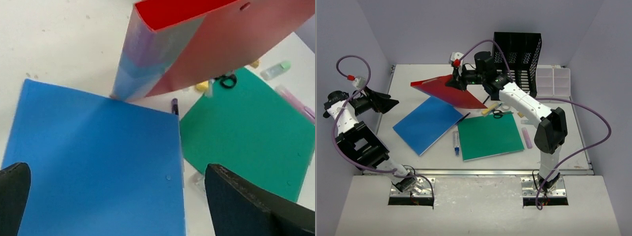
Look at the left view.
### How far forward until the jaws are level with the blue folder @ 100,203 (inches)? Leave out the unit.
3.9

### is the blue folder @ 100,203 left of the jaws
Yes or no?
Yes.

